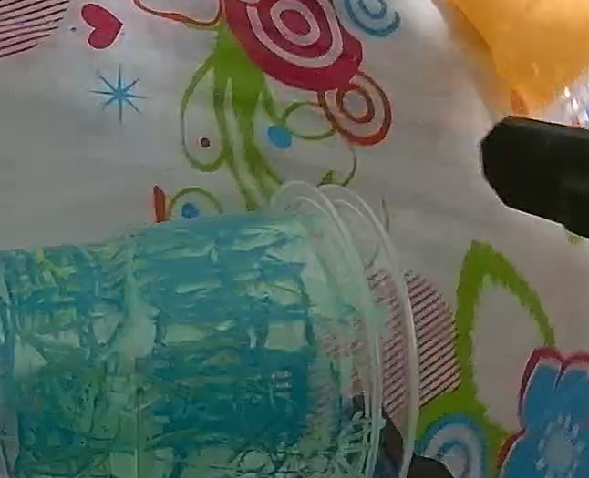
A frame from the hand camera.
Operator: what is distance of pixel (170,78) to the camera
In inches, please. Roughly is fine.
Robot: 7 inches
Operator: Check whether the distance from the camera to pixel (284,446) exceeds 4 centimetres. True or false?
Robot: True
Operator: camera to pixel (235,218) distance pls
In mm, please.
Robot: 101 millimetres
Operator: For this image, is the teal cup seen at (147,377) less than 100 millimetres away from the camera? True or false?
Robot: True
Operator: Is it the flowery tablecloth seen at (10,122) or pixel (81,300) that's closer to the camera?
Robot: Pixel (81,300)
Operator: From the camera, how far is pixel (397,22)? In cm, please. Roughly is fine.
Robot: 22 centimetres
